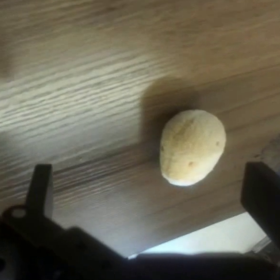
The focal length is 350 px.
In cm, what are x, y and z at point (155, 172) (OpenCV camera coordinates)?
(1.1, 2.4, 26.3)

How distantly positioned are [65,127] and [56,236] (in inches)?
4.09

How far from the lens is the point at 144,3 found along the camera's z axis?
16.2 cm

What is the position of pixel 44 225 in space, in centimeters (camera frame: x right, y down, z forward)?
(-2.9, 2.6, 10.3)

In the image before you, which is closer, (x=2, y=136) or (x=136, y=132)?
(x=2, y=136)

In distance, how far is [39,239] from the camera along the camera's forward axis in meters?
0.096

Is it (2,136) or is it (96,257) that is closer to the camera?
(96,257)

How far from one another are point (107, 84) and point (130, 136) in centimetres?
4.8

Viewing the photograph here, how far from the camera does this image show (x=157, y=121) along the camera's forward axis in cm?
22.3

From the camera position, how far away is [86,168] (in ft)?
0.745

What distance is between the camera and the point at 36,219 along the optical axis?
0.106 metres

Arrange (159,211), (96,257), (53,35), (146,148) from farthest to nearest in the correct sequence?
1. (159,211)
2. (146,148)
3. (53,35)
4. (96,257)

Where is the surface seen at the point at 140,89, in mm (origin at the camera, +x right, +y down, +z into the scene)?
(0, -28, 198)

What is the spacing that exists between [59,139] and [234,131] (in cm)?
13.3

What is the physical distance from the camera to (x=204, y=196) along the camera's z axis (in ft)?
1.055

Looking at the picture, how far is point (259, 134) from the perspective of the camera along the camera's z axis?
0.284 m

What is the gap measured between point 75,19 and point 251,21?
0.326 ft

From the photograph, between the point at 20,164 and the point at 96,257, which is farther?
the point at 20,164

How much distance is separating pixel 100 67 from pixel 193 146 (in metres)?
0.074

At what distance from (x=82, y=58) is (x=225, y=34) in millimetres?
81

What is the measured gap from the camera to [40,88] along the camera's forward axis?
16.9cm

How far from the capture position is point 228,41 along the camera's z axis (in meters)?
0.202

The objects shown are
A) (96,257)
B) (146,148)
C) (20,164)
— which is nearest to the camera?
(96,257)
